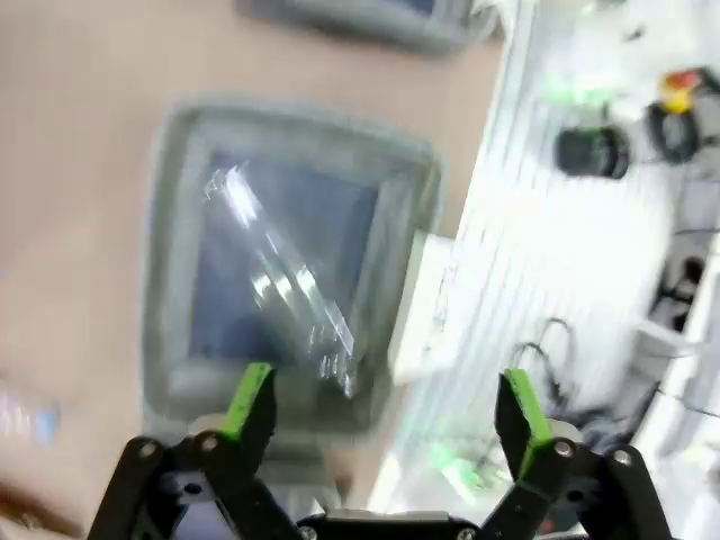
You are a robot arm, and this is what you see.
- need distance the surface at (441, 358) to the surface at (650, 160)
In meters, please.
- Around 0.605 meters.
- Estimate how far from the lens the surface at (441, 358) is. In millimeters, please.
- Around 397 millimeters.
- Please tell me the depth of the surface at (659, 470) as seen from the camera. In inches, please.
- Around 26.3 inches.
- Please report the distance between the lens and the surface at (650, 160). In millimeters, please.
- Around 618 millimeters.
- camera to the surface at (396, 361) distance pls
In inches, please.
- Around 13.7 inches.
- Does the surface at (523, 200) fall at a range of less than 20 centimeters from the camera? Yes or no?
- No.
